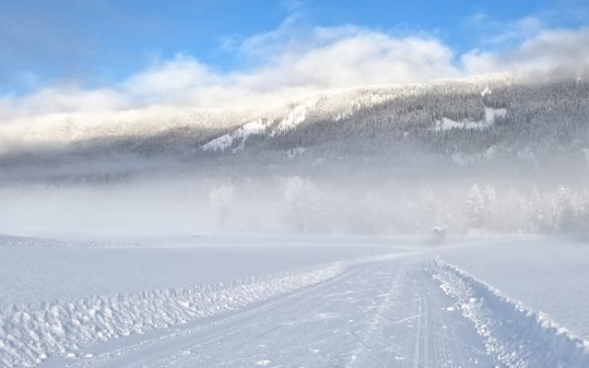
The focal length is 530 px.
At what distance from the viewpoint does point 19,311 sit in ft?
36.6

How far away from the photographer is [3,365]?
9108 mm

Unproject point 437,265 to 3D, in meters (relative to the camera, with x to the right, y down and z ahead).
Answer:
(9.13, 5.22, 33.62)

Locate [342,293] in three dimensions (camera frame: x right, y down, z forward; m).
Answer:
(1.78, 4.01, 19.46)

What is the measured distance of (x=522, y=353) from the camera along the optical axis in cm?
1006

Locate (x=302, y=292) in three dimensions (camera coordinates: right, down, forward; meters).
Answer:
(0.30, 4.06, 19.89)

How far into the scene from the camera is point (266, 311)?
1502 cm

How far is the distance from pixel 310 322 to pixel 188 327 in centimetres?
299

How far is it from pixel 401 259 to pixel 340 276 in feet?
57.0

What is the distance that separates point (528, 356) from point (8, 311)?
10274 mm

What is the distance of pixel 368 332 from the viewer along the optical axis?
1203 centimetres

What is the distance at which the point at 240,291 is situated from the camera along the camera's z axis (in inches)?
746

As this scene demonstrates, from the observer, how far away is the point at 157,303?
14.7 meters

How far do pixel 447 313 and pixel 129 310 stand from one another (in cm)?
867

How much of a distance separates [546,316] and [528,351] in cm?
259

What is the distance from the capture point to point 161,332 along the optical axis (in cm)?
1203

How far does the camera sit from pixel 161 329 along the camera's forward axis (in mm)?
12468
